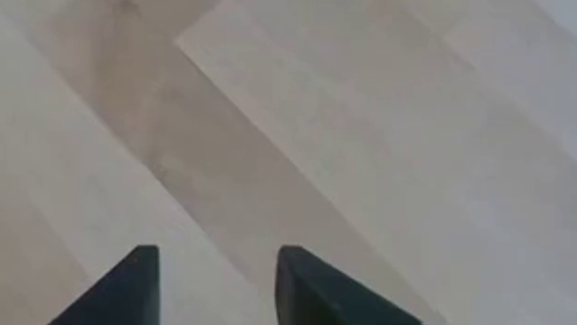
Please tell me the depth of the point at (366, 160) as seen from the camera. Roughly 26.7 cm
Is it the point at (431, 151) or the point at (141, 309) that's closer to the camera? The point at (141, 309)
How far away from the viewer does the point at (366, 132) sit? Roughly 27.2 cm
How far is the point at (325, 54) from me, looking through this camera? Roughly 28.3 cm
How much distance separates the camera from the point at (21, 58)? Roughly 25.7 cm
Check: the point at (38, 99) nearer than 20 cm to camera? No
